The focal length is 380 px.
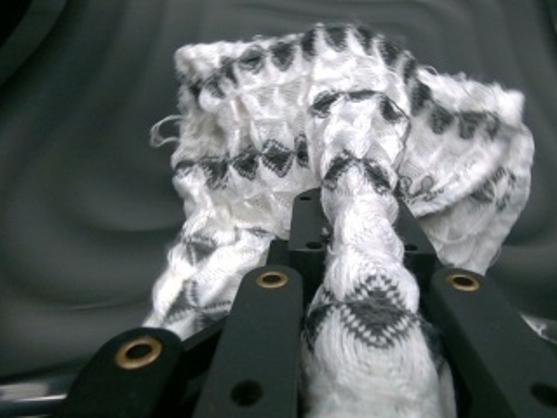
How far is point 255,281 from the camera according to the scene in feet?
0.244

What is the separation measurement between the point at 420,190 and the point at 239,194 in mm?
67

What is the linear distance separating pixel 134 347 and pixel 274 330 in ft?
0.074

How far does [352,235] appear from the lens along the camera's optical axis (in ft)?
0.260

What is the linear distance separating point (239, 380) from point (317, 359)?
0.015 metres

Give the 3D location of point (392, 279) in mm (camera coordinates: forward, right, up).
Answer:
(69, 21, -13)

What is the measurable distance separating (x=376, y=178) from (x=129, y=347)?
64 millimetres

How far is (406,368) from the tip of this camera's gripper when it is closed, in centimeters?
5.7

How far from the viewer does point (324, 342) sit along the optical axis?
0.062 m

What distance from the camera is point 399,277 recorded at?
0.070 meters

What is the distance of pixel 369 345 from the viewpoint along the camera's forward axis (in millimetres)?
59

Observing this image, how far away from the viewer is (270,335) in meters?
0.060

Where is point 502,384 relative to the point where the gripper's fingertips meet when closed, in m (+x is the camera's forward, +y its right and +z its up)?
(-0.062, 0.011, -0.017)

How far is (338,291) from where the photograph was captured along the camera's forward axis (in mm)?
69

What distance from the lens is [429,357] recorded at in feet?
0.196

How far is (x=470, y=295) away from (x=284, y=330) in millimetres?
36

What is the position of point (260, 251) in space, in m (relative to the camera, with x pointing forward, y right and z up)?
(0.125, -0.006, -0.014)

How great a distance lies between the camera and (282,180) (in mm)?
135

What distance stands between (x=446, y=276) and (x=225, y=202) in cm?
8.9

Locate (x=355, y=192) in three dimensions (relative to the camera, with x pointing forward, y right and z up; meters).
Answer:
(0.091, 0.019, 0.004)
